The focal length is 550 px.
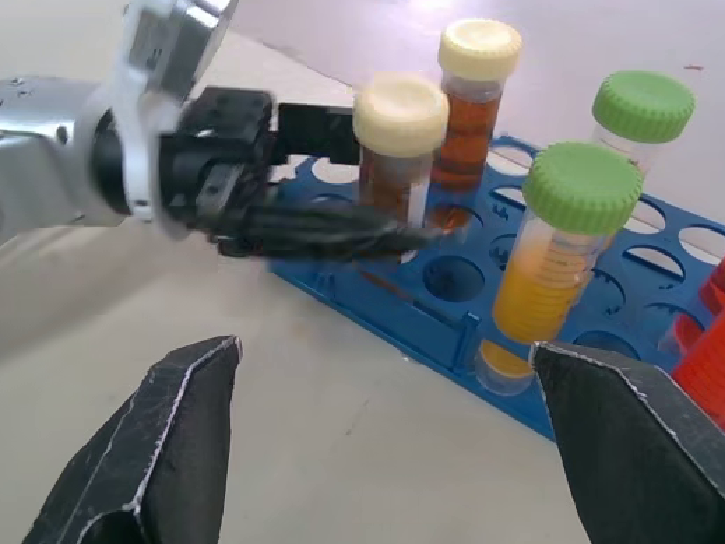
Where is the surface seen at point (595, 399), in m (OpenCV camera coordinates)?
(0.035, 0.019, 0.082)

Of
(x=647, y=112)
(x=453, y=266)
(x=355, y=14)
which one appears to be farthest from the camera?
(x=355, y=14)

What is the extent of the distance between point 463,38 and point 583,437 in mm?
192

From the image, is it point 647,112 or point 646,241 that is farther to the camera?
point 646,241

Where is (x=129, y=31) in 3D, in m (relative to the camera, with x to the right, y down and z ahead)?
(-0.078, -0.080, 0.183)

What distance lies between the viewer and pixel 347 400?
9.83 inches

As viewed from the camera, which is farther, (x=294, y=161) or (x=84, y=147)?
(x=294, y=161)

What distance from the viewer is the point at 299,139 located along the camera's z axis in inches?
10.33

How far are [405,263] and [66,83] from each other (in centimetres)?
16.7

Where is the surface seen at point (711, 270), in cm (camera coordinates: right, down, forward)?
(15.9, 0.0, 25.4)

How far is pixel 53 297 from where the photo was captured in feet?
0.907

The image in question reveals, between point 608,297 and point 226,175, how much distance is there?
17.4cm

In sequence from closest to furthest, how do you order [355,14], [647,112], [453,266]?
[647,112] < [453,266] < [355,14]

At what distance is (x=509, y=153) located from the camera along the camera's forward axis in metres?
0.324

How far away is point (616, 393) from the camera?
3.02 inches

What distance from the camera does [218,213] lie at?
8.13 inches

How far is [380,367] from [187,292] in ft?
0.351

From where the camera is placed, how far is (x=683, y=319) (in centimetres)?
23.9

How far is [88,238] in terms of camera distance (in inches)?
12.02

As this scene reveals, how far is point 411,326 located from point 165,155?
0.429ft

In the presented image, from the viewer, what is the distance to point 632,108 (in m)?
0.207

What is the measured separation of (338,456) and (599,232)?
13.6 cm
